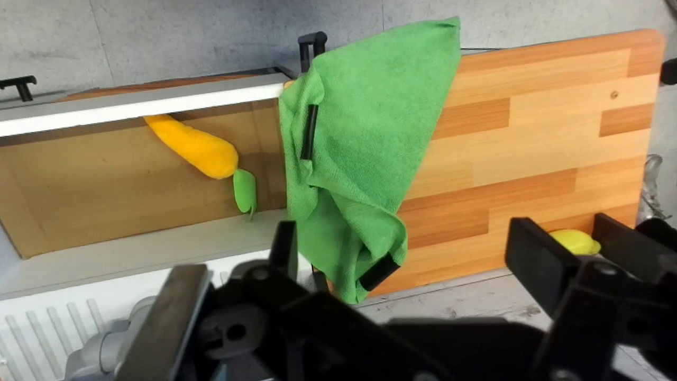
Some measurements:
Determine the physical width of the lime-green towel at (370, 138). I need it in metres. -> 0.136 metres.
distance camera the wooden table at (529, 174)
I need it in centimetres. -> 42.3 centimetres.
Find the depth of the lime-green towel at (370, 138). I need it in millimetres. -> 358 millimetres.
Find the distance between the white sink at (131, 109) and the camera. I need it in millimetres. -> 349 millimetres.
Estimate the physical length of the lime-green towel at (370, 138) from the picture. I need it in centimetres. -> 24.2 centimetres.
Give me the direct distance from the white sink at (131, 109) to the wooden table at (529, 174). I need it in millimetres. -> 404 millimetres.
